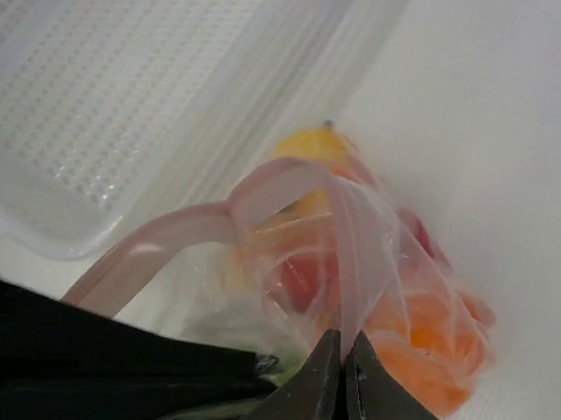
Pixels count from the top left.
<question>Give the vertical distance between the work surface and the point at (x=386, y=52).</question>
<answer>0.0 cm</answer>
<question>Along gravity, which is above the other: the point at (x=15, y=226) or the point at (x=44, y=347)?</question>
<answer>the point at (x=44, y=347)</answer>
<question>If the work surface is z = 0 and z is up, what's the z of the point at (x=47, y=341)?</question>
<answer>31.9 cm</answer>
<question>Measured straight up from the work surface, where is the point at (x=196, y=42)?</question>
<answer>0.0 cm</answer>
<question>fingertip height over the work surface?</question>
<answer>26.9 cm</answer>
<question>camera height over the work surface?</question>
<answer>41.9 cm</answer>
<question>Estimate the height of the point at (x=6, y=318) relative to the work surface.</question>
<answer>32.5 cm</answer>
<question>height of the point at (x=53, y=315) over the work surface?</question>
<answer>31.6 cm</answer>
